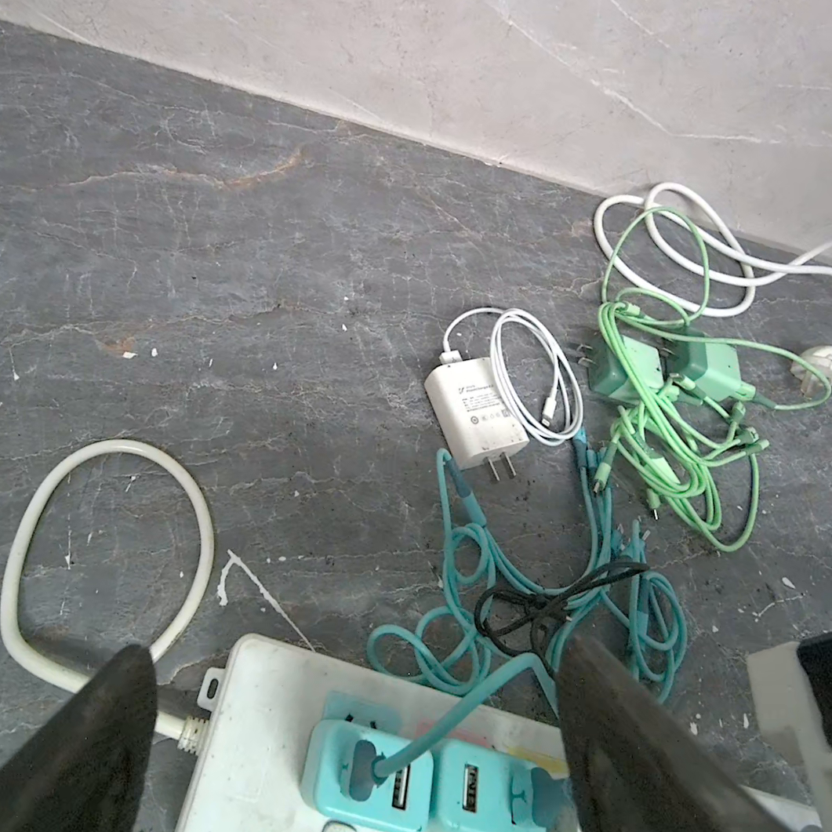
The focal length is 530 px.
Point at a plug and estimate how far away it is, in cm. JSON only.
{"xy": [388, 803], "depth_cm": 17.6}
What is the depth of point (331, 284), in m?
0.38
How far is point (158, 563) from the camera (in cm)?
26.4
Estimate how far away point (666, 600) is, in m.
0.33
